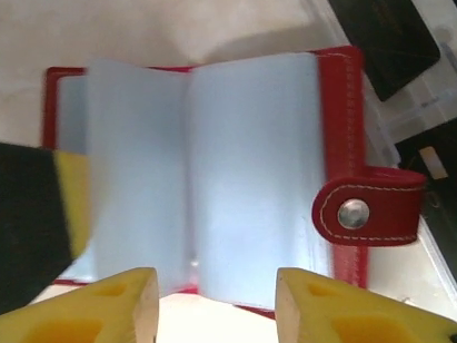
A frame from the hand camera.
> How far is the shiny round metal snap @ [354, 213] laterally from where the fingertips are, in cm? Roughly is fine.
The off-center distance of the shiny round metal snap @ [354, 213] from the gripper centerline is 4cm right.
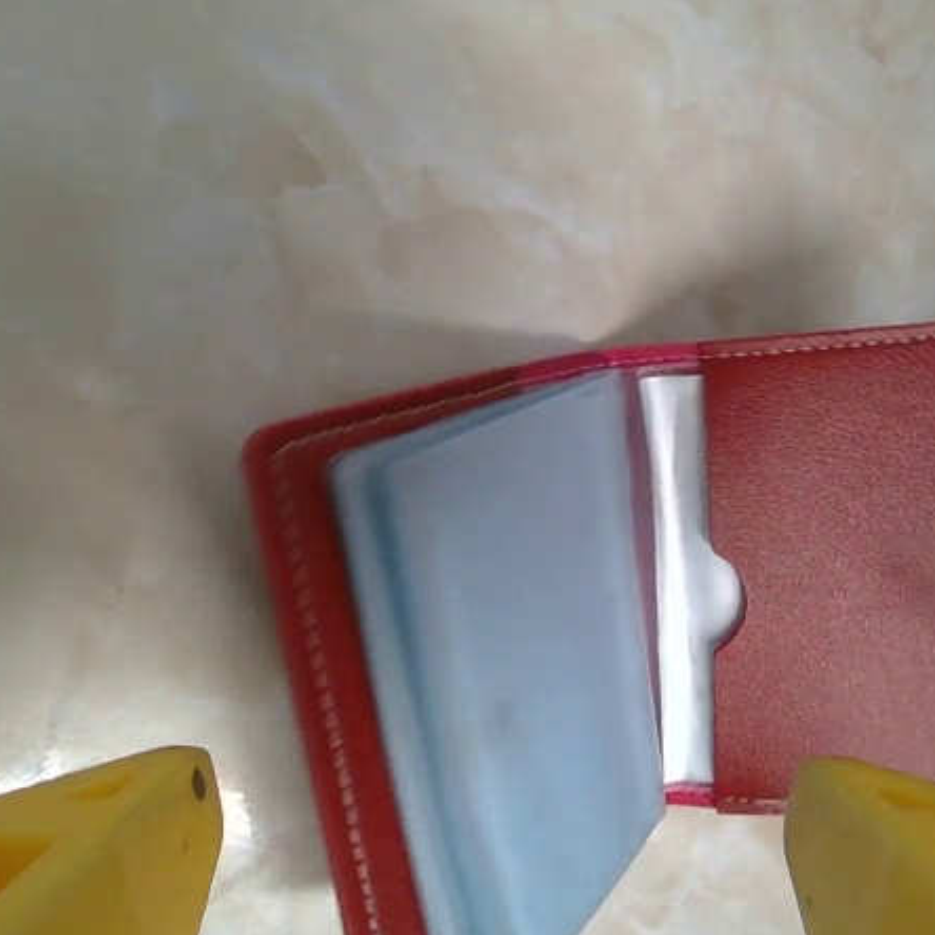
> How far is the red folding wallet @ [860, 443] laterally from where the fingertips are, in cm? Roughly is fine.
The off-center distance of the red folding wallet @ [860, 443] from the gripper centerline is 7cm right.
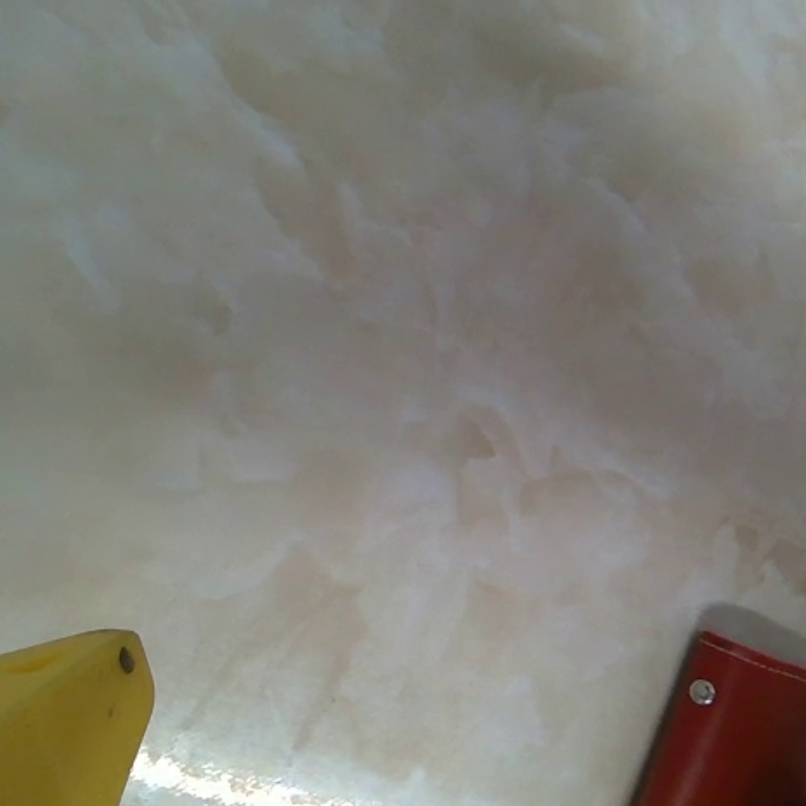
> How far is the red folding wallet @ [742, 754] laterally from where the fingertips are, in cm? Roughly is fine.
The off-center distance of the red folding wallet @ [742, 754] from the gripper centerline is 7cm right.
